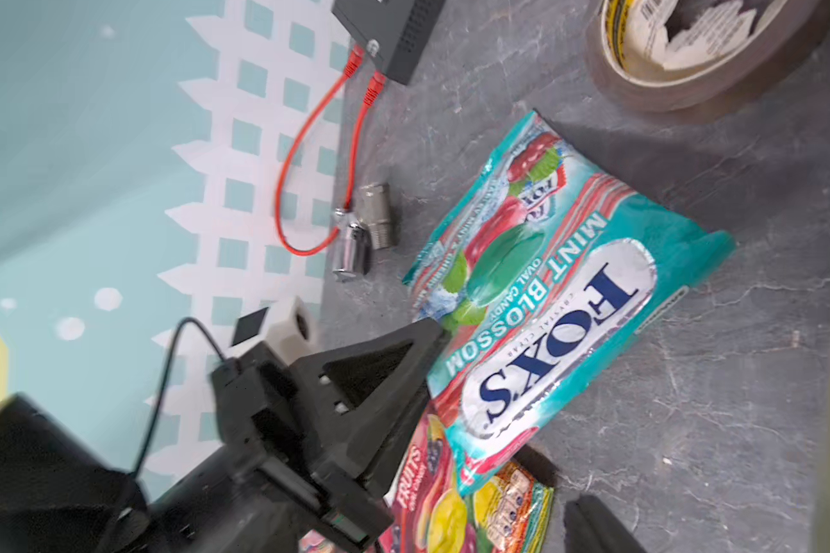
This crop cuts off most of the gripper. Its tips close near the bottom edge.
Q: Which way must you shift to be aligned with the teal candy bag at column 555, row 261: left or right?
A: Right.
Q: In the direction the fingers point, how far is the teal candy bag at column 555, row 261 ahead of the jaws? Give it in cm. A rough figure will do.
A: 12 cm.
Q: Up or down, in the image from the gripper's camera, to point the fingers at the teal candy bag at column 555, row 261?
A: Up.
